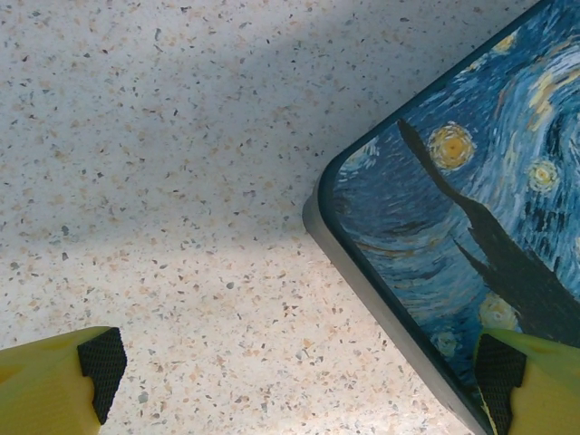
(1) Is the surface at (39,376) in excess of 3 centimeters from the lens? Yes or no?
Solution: yes
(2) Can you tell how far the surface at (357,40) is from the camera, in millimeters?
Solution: 178
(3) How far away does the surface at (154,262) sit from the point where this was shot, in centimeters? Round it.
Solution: 16
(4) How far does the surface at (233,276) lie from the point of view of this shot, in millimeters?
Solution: 164
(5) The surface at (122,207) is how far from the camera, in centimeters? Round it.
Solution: 16
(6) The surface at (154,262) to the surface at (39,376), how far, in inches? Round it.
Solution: 4
